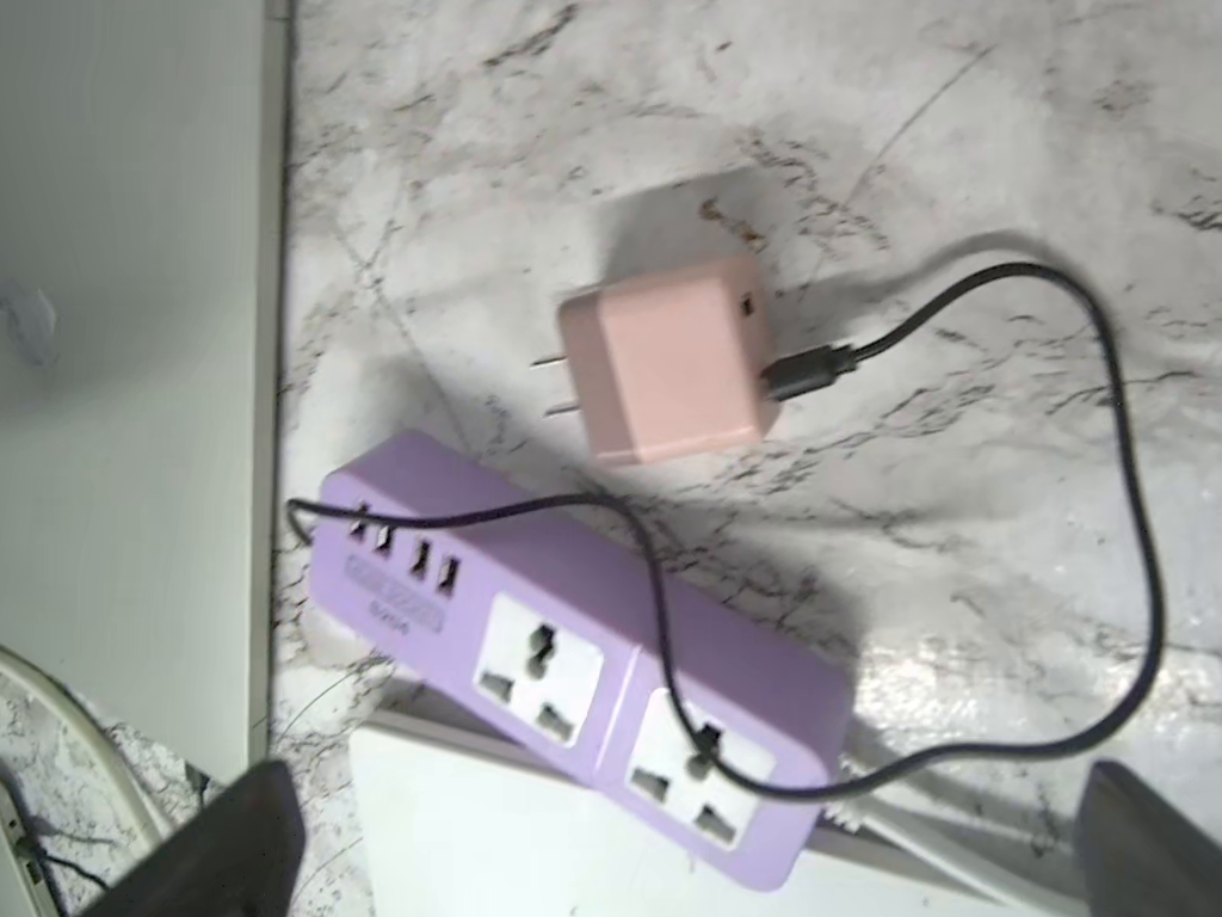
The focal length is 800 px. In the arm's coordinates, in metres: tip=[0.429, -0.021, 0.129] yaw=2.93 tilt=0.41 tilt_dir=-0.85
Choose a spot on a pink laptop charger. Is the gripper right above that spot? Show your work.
Pink laptop charger: at (673, 368)
Where the gripper would land: (851, 469)
Error right in the picture ≈ -0.039 m
Error up in the picture ≈ 0.027 m
Picture right, in the arm's axes = (cos(yaw), sin(yaw)) = (cos(2.93), sin(2.93)) = (-0.978, 0.210)
Picture up, in the arm's axes = (-sin(yaw), cos(yaw)) = (-0.210, -0.978)
Move = error right × picture right + error up × picture up = -0.039 × (-0.978, 0.210) + 0.027 × (-0.210, -0.978) = (0.032, -0.035) m
Target = tip + move = (0.429, -0.021) + (0.032, -0.035) = (0.461, -0.056) m
Distance to move = √(0.032² + (-0.035)²) = 0.047 m
Lined up (within 0.02 m)? 0.047 ≥ 0.02, so no
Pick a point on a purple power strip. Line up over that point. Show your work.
Purple power strip: at (567, 658)
Where the gripper would land: (851, 469)
Error right in the picture ≈ -0.068 m
Error up in the picture ≈ -0.048 m
Picture right, in the arm's axes = (cos(yaw), sin(yaw)) = (cos(2.93), sin(2.93)) = (-0.978, 0.210)
Picture up, in the arm's axes = (-sin(yaw), cos(yaw)) = (-0.210, -0.978)
Move = error right × picture right + error up × picture up = -0.068 × (-0.978, 0.210) + (-0.048) × (-0.210, -0.978) = (0.077, 0.033) m
Target = tip + move = (0.429, -0.021) + (0.077, 0.033) = (0.506, 0.012) m
Distance to move = √(0.077² + 0.033²) = 0.084 m
Lined up to begin with (within 0.02 m)? 0.084 ≥ 0.02, so no
